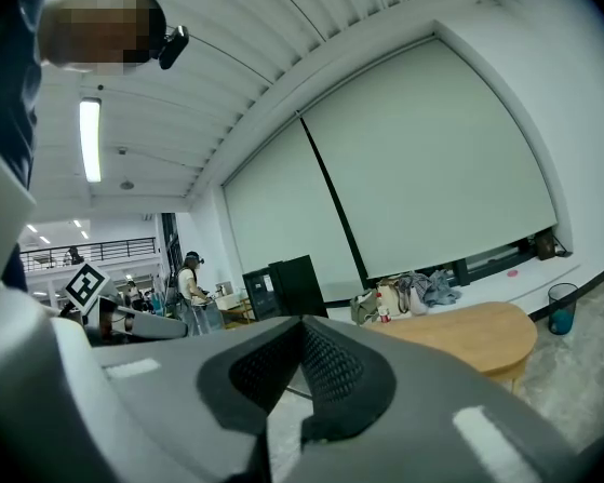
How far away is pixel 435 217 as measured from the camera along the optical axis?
975 mm

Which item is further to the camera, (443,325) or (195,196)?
(195,196)

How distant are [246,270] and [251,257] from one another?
244mm

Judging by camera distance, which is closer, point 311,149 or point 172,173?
point 311,149

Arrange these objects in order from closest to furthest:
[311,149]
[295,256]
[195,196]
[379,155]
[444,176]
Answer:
[444,176], [379,155], [311,149], [295,256], [195,196]

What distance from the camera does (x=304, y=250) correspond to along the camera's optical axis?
1.676m

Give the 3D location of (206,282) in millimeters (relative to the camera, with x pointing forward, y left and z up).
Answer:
(2756, 1777, -779)

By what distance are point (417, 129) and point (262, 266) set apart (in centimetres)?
216.7

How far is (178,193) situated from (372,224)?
10.903ft

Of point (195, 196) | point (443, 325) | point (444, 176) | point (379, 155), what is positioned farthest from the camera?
point (195, 196)

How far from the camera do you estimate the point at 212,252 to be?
2.466 metres

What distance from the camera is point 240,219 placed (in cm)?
223.1

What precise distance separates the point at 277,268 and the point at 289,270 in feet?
0.309

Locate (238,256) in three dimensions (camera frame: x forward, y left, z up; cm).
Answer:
(233.2, 95.2, -23.0)

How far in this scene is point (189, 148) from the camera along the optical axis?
5.717 ft

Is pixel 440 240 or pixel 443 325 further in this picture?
pixel 440 240

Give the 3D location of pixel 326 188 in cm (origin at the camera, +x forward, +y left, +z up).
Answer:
(144.3, -23.0, 49.0)

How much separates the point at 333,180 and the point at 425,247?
0.962m

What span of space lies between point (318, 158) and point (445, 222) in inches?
48.10

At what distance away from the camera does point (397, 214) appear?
3.772ft

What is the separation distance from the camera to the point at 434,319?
70.7cm

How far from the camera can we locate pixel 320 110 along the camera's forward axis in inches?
53.43

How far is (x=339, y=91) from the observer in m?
1.196
